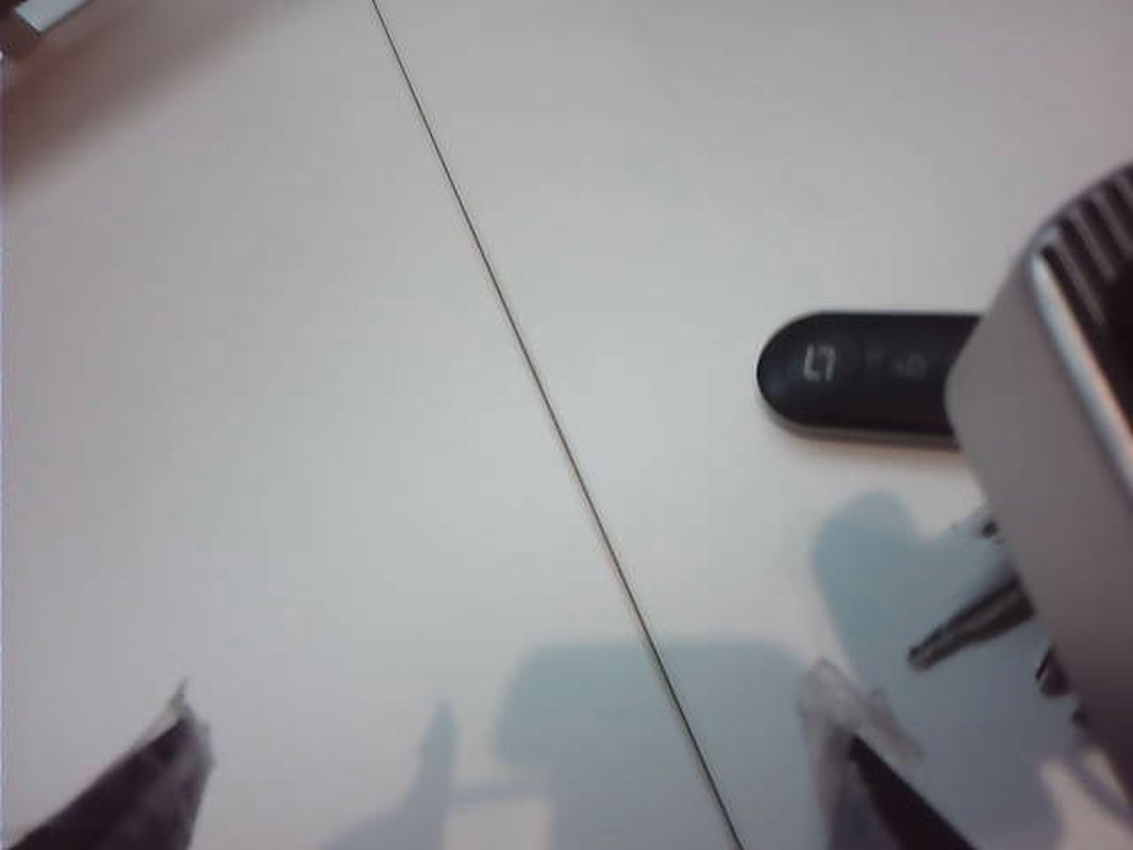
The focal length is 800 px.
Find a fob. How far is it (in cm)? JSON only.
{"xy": [852, 372], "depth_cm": 20.7}
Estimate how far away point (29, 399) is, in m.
0.347
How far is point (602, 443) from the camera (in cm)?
24.2
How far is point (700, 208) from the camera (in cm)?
26.4
